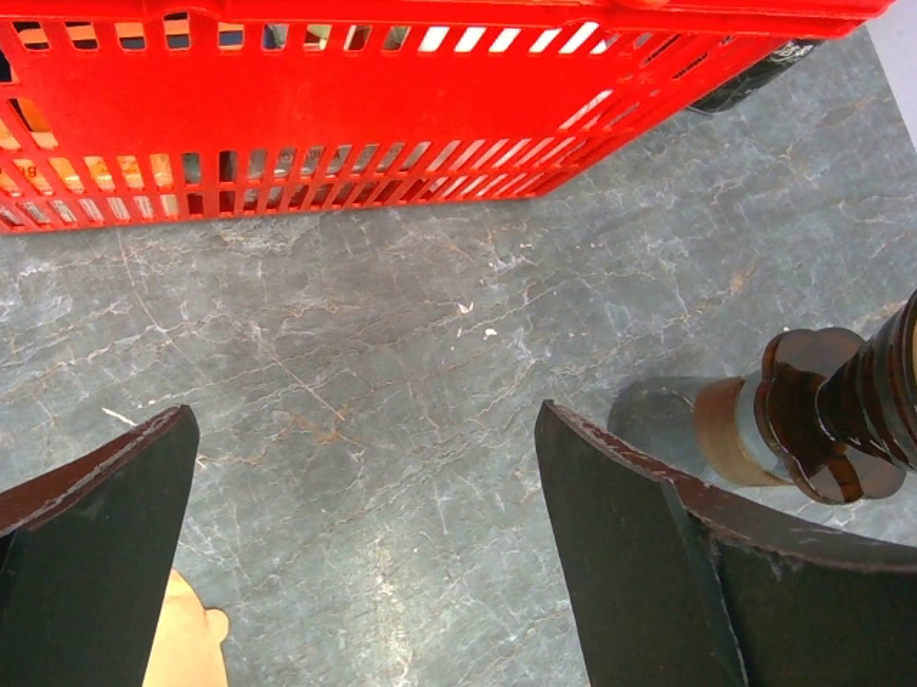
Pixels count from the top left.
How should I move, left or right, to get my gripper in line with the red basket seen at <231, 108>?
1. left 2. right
1
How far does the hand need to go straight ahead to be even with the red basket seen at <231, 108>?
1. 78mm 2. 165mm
2
